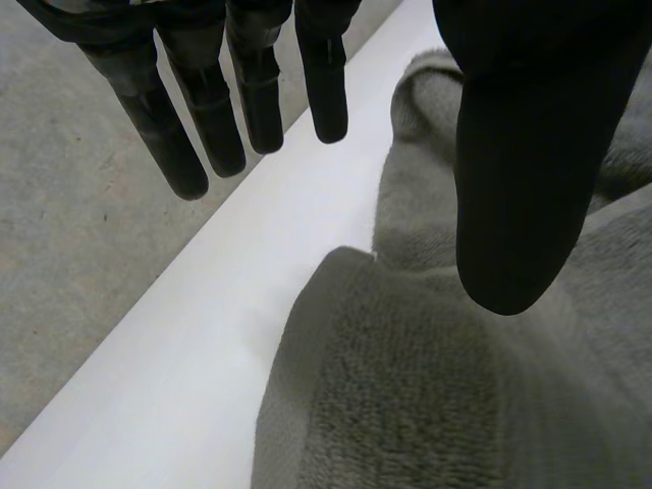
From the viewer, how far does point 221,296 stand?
0.385 m

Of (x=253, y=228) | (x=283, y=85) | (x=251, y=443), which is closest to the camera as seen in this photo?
(x=251, y=443)

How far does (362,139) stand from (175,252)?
30.9 cm

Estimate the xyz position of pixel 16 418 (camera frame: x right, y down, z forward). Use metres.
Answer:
(-0.373, 0.205, 0.478)

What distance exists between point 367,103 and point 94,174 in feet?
1.127

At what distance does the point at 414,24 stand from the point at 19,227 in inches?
22.57

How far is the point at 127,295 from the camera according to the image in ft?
1.730

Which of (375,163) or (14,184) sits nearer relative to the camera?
(375,163)

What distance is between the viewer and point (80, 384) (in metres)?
0.465

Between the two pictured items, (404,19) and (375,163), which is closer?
(375,163)

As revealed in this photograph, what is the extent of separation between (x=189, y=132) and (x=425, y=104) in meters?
0.393

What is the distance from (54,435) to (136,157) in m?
0.331

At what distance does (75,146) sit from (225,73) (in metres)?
0.219

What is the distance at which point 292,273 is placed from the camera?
0.329 m

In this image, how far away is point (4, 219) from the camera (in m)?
0.446

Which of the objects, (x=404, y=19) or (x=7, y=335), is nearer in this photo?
(x=7, y=335)

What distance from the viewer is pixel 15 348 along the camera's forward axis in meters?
0.468

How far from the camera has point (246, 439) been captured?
0.238 m

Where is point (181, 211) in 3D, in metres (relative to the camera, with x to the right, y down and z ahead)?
(-0.201, -0.051, 0.552)

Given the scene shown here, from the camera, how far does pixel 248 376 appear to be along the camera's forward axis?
0.278 metres

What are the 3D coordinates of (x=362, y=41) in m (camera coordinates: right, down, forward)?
(0.060, -0.352, 0.678)

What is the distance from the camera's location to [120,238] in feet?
1.686

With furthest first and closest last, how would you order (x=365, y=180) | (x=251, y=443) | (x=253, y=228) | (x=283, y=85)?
(x=283, y=85)
(x=253, y=228)
(x=365, y=180)
(x=251, y=443)
